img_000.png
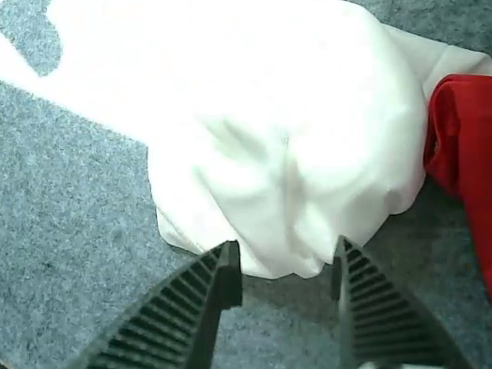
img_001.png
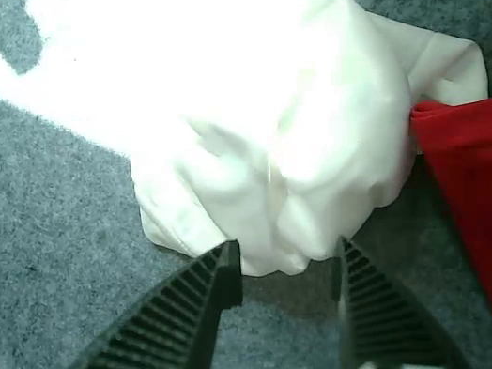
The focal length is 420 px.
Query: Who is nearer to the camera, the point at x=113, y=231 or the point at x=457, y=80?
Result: point at x=457, y=80
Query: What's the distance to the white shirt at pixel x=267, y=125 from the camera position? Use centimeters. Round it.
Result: 18
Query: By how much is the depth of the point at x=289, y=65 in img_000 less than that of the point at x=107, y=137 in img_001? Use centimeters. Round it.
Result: 8
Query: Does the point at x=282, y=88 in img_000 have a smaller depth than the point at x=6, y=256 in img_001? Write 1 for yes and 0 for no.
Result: 1
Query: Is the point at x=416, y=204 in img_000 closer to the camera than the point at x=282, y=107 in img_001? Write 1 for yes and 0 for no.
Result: 0
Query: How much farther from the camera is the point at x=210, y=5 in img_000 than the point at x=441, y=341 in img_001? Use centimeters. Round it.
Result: 20
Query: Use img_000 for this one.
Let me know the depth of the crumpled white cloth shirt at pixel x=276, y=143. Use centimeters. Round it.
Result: 18
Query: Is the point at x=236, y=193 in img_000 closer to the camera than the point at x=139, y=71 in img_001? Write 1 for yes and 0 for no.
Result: 1
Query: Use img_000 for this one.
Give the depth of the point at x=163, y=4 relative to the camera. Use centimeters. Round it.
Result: 29
